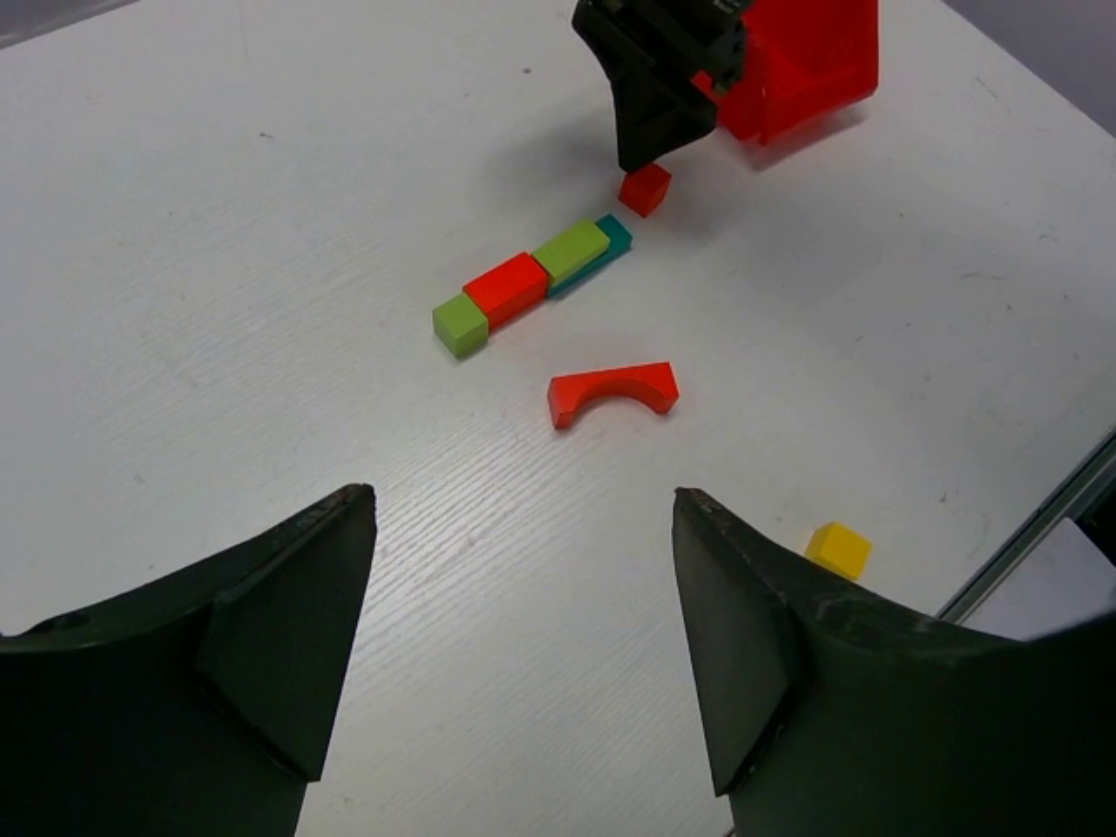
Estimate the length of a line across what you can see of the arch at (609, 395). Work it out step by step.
True size ≈ 7.8 cm
Edge pixels: (550, 404), (676, 385)
Apparent size = sqrt((676 - 550)^2 + (404 - 385)^2) = 127 px
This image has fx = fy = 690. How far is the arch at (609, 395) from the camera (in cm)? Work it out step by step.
Depth = focal length * true size / apparent size = 690 * 7.8 / 127 = 42.4 cm
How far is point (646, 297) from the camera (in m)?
0.47
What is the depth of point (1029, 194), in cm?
54.9
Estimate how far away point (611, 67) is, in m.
0.39
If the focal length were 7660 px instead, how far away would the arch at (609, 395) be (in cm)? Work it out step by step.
Depth = focal length * true size / apparent size = 7660 * 7.8 / 127 = 470.5 cm
